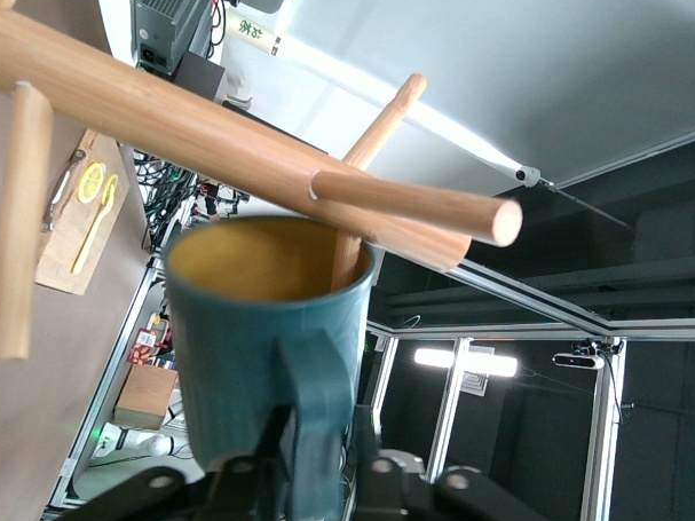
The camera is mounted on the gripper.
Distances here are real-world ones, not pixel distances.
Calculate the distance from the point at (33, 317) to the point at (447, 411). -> 1.274 meters
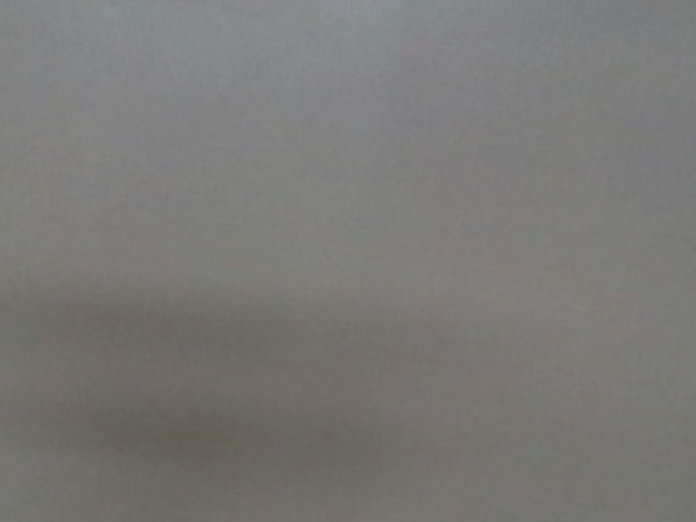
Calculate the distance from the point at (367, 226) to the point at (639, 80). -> 0.197 meters
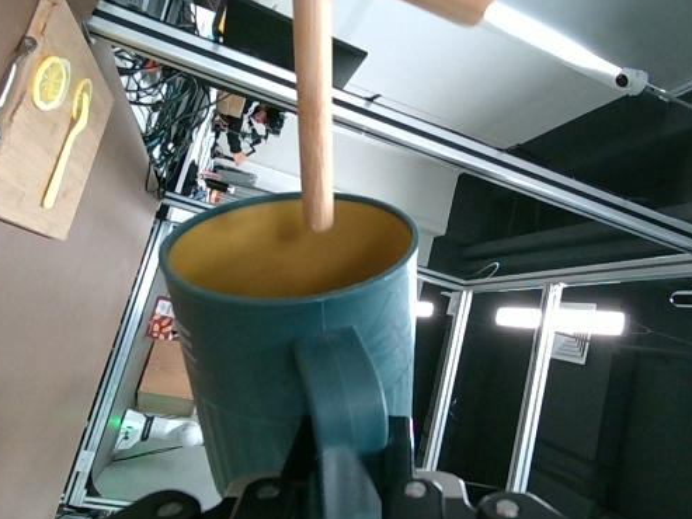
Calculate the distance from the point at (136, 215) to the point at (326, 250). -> 1.431 meters
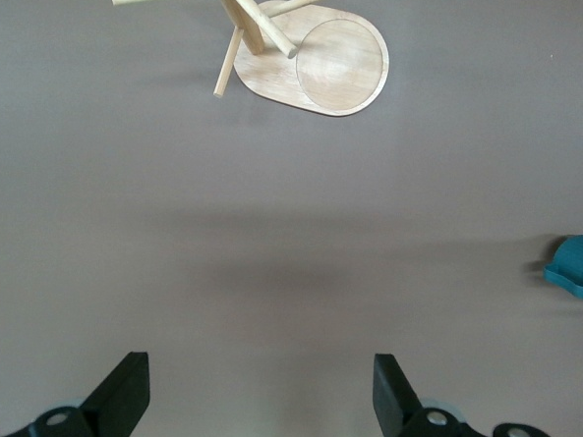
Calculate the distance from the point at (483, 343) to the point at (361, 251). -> 0.255 meters
